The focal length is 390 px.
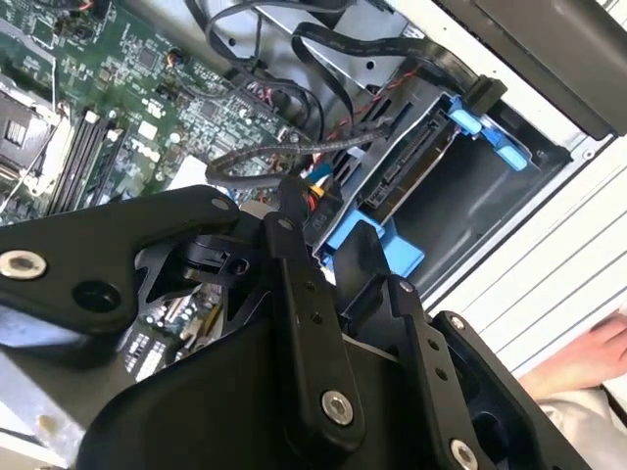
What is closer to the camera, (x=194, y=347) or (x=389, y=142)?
(x=389, y=142)

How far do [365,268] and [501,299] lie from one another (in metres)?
0.346

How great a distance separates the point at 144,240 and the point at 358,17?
0.190 meters

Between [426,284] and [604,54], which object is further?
[426,284]

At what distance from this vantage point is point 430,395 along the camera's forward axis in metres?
0.078

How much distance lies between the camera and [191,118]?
1.069 ft

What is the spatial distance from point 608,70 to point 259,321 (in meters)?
0.178

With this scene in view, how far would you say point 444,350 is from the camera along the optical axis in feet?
0.310

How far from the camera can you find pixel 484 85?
14.4 cm

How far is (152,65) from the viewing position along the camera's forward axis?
0.308 metres

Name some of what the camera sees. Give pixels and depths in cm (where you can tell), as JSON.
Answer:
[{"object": "disk", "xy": [409, 168], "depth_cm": 20.3}, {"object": "black braided wire", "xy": [279, 147]}]

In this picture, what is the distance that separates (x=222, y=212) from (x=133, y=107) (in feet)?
0.882

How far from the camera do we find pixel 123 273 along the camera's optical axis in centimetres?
7.4

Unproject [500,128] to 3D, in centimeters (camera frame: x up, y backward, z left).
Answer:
(5.1, -18.8, -9.1)

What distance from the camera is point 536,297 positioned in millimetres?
414

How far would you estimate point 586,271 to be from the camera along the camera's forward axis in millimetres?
396

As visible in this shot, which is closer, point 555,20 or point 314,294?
point 314,294

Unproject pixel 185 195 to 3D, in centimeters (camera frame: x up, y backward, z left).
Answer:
(1.0, -10.4, 3.4)
